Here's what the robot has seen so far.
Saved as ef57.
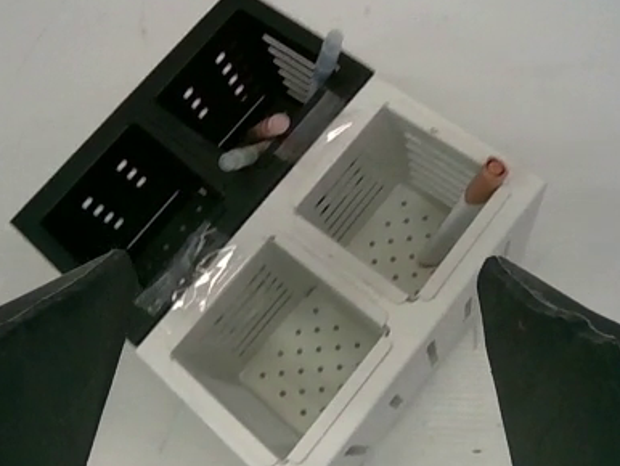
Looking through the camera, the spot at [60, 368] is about 115mm away.
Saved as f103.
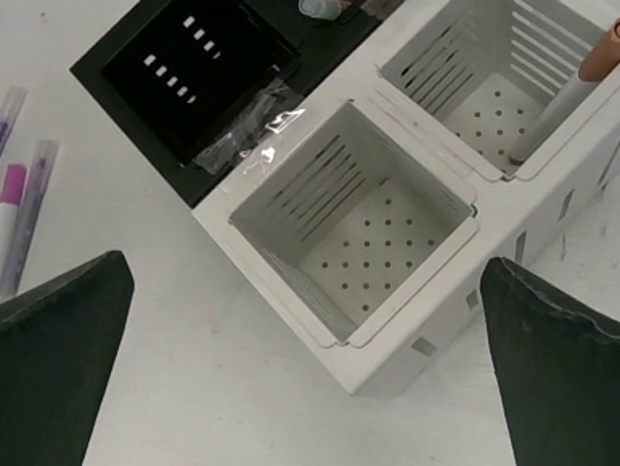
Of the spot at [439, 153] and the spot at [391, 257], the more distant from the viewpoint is the spot at [391, 257].
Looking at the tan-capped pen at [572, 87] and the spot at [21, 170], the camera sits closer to the tan-capped pen at [572, 87].
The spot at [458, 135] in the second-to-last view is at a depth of 310mm.
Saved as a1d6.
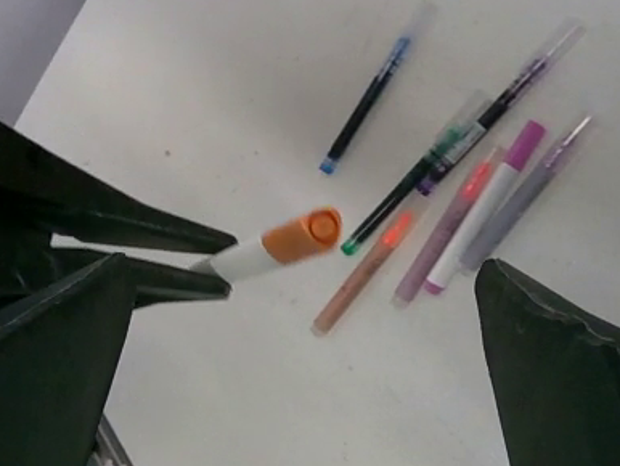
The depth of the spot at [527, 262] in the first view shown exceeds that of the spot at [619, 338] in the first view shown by 317mm.
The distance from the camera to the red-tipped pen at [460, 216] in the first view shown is 319mm.
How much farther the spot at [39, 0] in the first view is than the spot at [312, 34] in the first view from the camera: 228mm.
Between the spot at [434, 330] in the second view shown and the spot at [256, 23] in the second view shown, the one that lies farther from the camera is the spot at [256, 23] in the second view shown.
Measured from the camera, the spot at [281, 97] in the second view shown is 280mm away.
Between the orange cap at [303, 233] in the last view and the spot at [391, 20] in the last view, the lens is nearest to the orange cap at [303, 233] in the last view.
